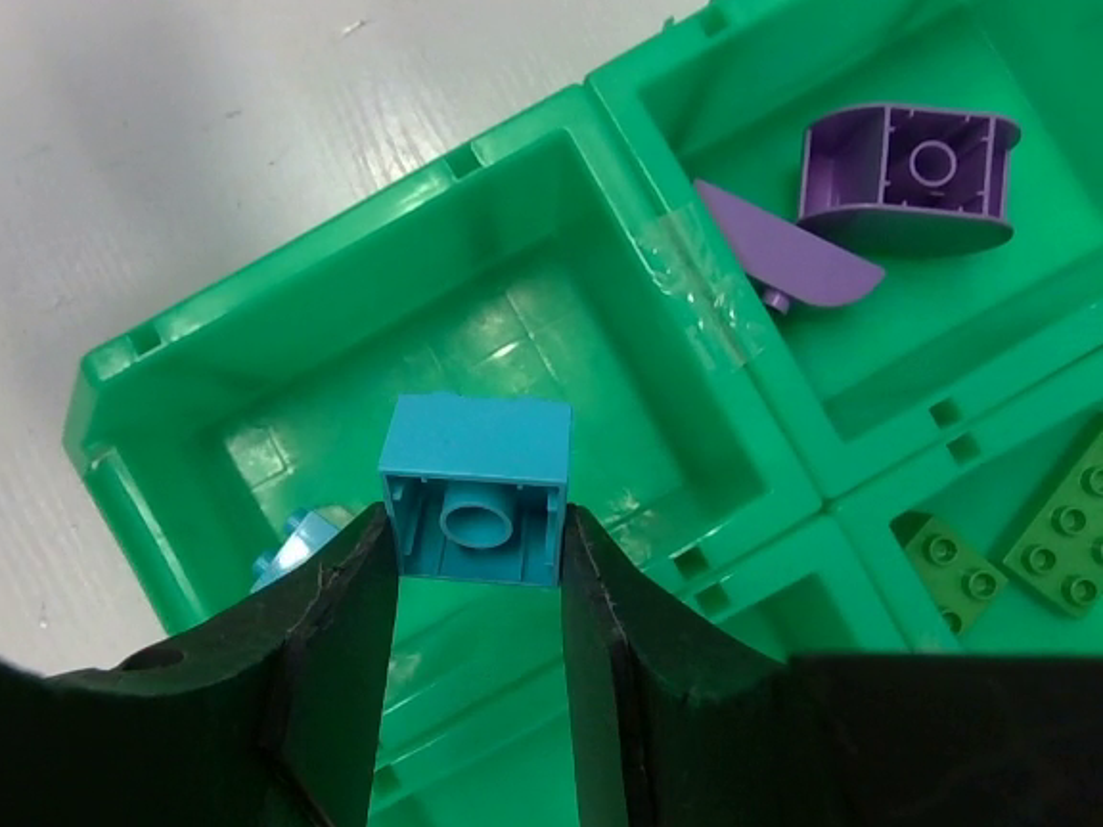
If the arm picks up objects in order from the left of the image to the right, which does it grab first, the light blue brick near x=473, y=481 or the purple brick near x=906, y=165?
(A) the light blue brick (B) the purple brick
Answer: A
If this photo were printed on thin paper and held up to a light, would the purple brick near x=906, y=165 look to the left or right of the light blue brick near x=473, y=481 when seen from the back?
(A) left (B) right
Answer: A
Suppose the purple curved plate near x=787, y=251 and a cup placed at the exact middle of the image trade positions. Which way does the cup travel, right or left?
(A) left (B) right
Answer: B
